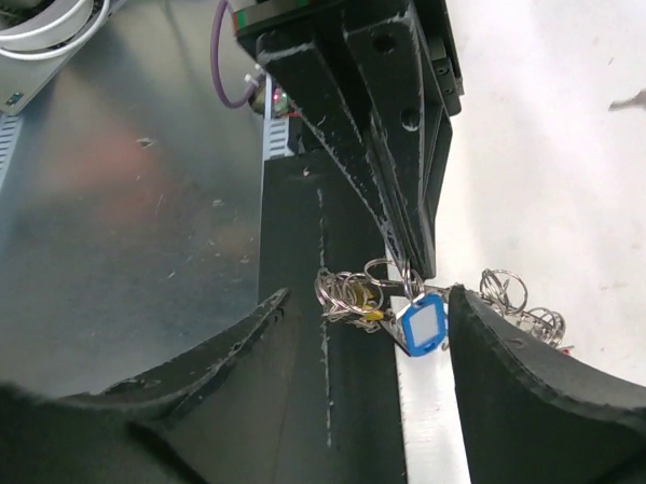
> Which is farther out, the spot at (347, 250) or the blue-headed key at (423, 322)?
The spot at (347, 250) is the more distant one.
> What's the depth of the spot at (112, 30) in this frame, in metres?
Its depth is about 0.695 m.
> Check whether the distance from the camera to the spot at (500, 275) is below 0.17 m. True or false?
False.
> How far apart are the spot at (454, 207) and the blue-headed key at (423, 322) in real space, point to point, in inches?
10.3 in
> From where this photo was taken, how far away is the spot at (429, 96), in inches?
It's 7.8 in away.
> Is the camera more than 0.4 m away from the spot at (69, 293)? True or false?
True.
